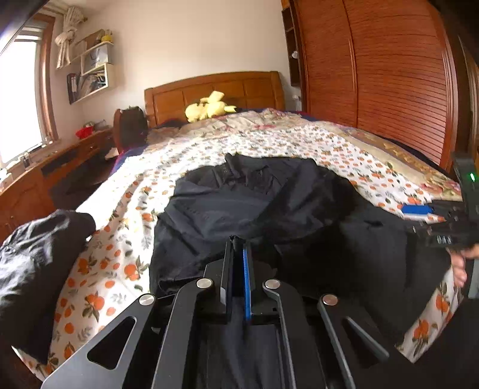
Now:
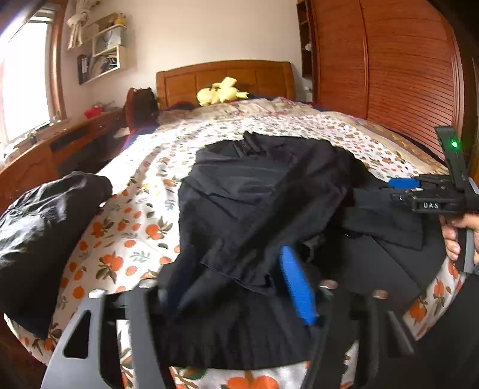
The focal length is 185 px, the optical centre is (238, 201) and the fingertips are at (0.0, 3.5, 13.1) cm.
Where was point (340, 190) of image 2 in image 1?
[323, 223]
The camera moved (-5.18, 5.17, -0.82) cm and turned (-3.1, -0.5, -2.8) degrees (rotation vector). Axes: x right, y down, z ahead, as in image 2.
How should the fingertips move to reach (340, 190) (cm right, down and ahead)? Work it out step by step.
In image 1: (323, 223)
Lens distortion: too large to triangulate
Depth ≈ 28.1 cm
Right of the camera ≈ 17.5 cm
Down from the camera ≈ -1.8 cm
Offset = (right, down, depth) - fingertips = (17.5, -1.8, 28.1) - (0.0, 3.5, 13.1) = (17.5, -5.3, 15.0) cm
Would the fingertips close on that exact spot? no
